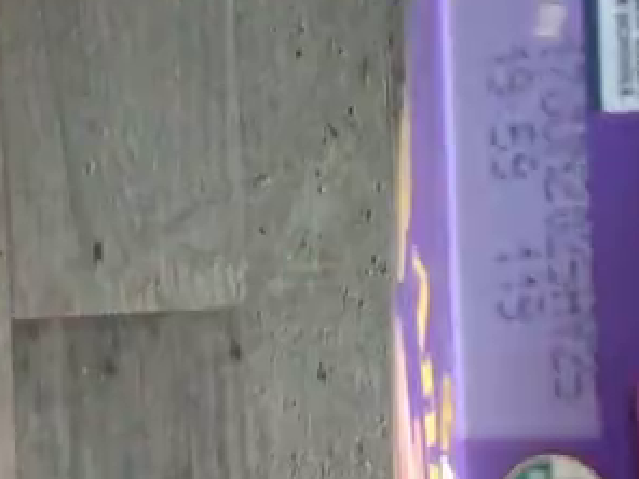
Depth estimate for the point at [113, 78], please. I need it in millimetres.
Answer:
478 mm
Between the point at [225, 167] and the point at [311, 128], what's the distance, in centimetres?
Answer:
3.5 cm
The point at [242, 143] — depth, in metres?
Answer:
0.478 m
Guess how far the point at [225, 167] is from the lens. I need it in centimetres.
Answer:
47.8 cm
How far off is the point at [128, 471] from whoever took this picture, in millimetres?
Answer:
470 mm
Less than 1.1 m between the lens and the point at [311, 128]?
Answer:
yep
